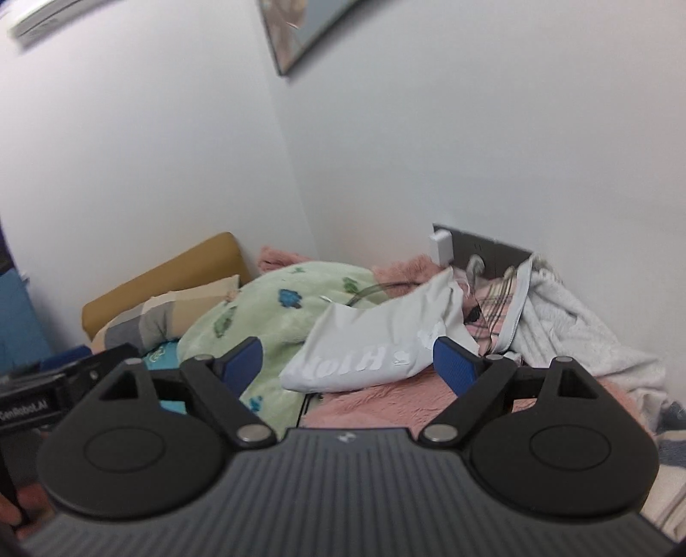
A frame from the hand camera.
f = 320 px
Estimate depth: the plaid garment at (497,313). 0.377 meters.
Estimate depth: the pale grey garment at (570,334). 0.321 meters.
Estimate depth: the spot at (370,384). 0.363 meters.
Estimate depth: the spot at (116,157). 1.064 meters.
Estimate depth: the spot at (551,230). 0.389 meters.
